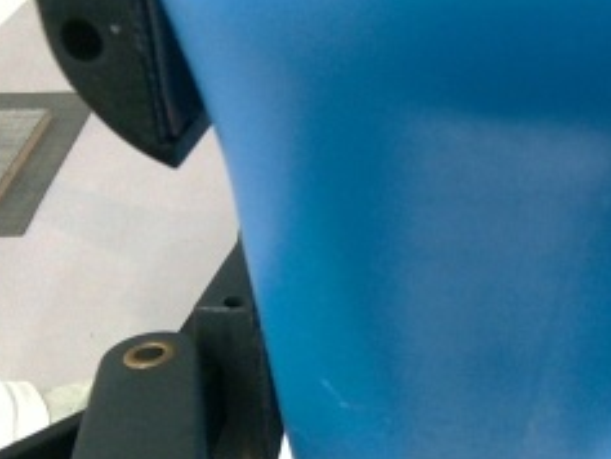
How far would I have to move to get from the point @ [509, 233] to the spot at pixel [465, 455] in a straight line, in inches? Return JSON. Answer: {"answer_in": 1.2}
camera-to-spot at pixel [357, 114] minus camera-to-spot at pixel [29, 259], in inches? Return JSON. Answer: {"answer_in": -35.5}
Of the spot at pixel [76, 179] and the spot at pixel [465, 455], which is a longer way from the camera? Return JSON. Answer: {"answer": "spot at pixel [76, 179]"}
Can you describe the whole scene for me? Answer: A smooth blue object, very close to the camera, takes up most of the right side of the view. Dark gripper parts are on the left, one of them with a brass-coloured ring around a hole. Behind them is a pale grey surface with a dark-bordered panel at the left edge and something white in the lower-left corner.
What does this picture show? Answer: A large, smooth blue surface fills the right side of a close-up view, with dark gripper parts at the left and a pale floor behind.
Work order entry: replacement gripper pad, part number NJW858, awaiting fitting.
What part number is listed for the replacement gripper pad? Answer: NJW858
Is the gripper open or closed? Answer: Can't tell from this view
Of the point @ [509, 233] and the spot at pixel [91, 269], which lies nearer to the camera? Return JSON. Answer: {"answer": "point @ [509, 233]"}
